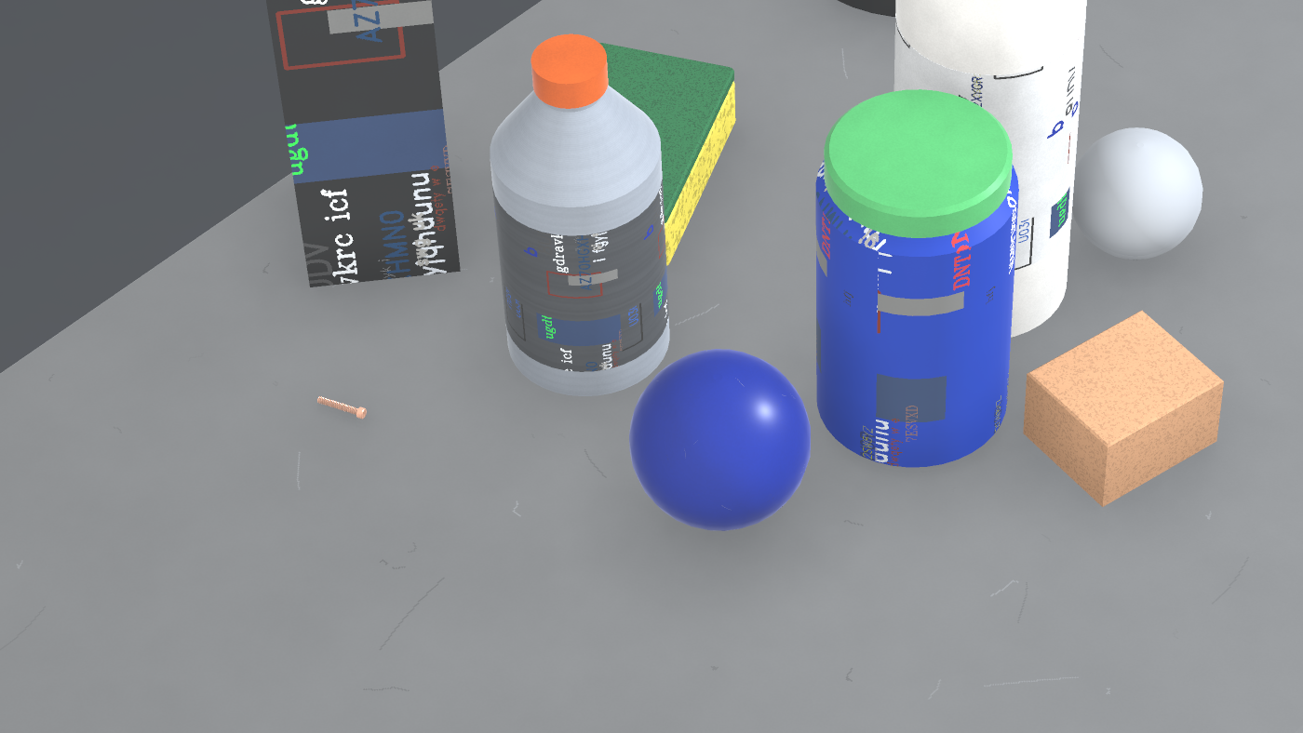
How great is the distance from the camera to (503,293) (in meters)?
1.437

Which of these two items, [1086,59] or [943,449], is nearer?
[943,449]

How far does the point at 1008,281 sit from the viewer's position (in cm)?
135.7

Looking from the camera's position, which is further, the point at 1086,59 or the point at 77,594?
the point at 1086,59

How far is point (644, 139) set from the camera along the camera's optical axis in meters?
1.380

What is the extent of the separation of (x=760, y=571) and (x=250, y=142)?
1.350m

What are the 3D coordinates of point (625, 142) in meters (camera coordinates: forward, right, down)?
(1.370, -0.010, -0.089)

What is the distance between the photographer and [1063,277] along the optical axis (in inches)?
57.60

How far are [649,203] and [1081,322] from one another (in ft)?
0.674

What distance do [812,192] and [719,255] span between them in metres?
0.057

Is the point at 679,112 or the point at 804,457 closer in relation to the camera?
the point at 804,457

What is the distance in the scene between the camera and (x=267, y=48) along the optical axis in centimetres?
272.8

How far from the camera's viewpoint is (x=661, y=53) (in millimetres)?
1596

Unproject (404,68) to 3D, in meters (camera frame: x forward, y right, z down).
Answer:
(1.412, -0.102, -0.123)

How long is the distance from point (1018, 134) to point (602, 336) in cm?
19.1

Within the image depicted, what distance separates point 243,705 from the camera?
1336 mm

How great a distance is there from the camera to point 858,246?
132.3cm
